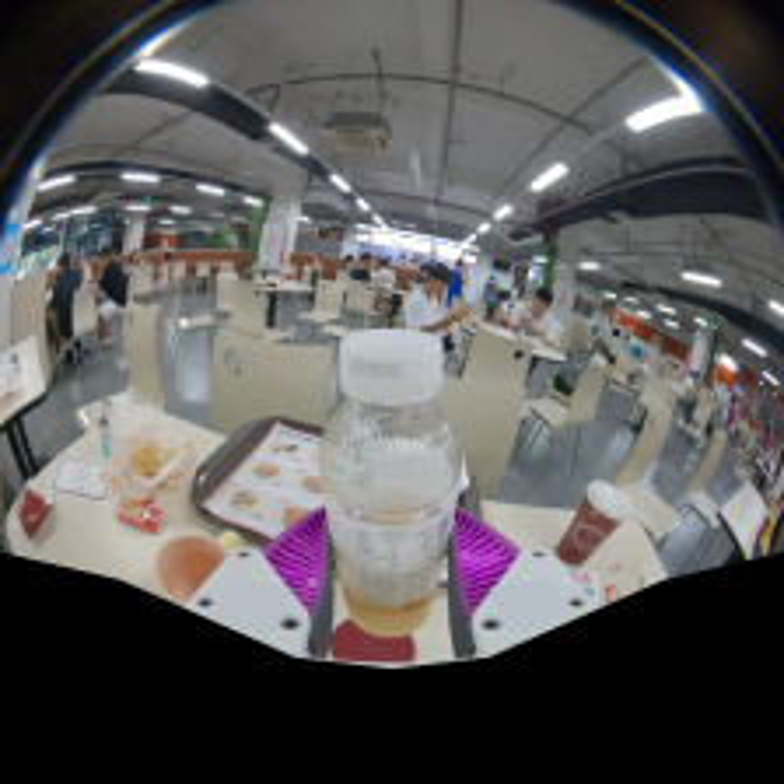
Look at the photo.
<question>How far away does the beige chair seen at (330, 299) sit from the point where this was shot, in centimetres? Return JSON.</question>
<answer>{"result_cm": 347.5}</answer>
